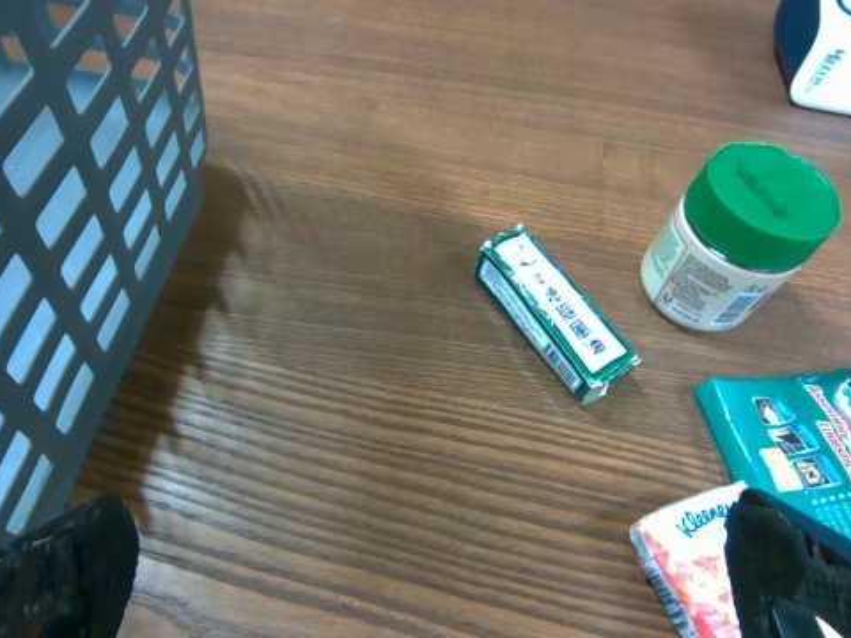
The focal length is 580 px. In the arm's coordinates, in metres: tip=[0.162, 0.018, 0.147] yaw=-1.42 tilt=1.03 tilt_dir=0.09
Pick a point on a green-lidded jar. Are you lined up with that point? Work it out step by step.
Green-lidded jar: pixel (757, 215)
Going straight down, the gripper lands at: (391, 621)
Gap right in the picture ≈ 0.156 m
Gap up in the picture ≈ 0.160 m
Picture right, in the arm's axes = (cos(yaw), sin(yaw)) = (cos(-1.42), sin(-1.42)) = (0.150, -0.989)
Picture up, in the arm's axes = (-sin(yaw), cos(yaw)) = (0.989, 0.150)
Move = gap right × picture right + gap up × picture up = 0.156 × (0.150, -0.989) + 0.160 × (0.989, 0.150) = (0.182, -0.130) m
New position = tip + move = (0.162, 0.018) + (0.182, -0.130) = (0.344, -0.112) m
Distance to move = √(0.182² + (-0.130)²) = 0.224 m
Lined up (within 0.02 m)? 0.224 ≥ 0.02, so no
